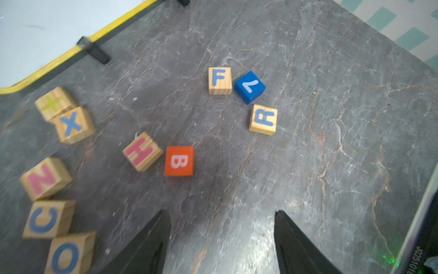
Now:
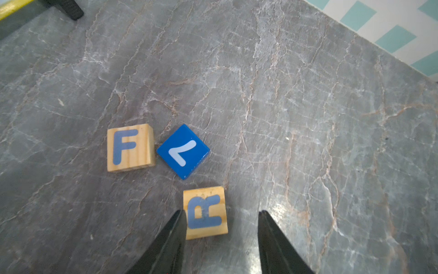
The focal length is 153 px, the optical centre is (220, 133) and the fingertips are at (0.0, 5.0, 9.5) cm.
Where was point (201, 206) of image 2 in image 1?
[263, 114]
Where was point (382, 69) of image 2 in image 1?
[394, 58]
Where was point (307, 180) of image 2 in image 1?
[325, 119]
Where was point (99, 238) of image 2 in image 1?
[199, 125]
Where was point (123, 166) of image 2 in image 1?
[217, 87]
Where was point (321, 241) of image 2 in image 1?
[330, 155]
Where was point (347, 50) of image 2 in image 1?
[367, 42]
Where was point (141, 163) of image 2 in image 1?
[227, 87]
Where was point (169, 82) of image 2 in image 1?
[239, 48]
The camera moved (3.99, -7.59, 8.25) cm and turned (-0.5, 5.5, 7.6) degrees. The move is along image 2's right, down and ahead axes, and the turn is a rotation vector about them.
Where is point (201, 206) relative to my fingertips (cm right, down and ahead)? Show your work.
Match in image 1: (263, 114)
Lens distortion: small, but non-square pixels can throw off triangulation
Depth by eye ≈ 10.8 cm
Right of the camera ≈ -1.4 cm
Down from the camera ≈ 4.9 cm
From the fingertips = (right, down, depth) − fingertips = (-1.4, 4.9, 10.8) − (0.0, 5.0, 9.5) = (-1.4, -0.1, 1.3) cm
Is that point where the fingertips would close? maybe
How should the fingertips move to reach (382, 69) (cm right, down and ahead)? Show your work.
Match in image 1: (394, 58)
Lens distortion: small
Corrected for the turn = (394, 58) rotated by (0.5, -5.5, -7.6) degrees = (354, 44)
Disparity in x = 354 − 382 = -28 px
Pixels from centre = 354 − 220 = 134 px
Depth = (focal length × move right − pixels from centre × move ahead) / disparity = (153 × 3.99 − 134 × 8.25) / (-28) = (610.47 − 1105.5) / (-28) = -495.03 / (-28) = 17.7 cm
Right of the camera ≈ 18.8 cm
Down from the camera ≈ -6.9 cm
From the fingertips = (right, down, depth) − fingertips = (18.8, -6.9, 17.7) − (0.0, 5.0, 9.5) = (18.8, -11.9, 8.2) cm
Is that point where the fingertips would close? no
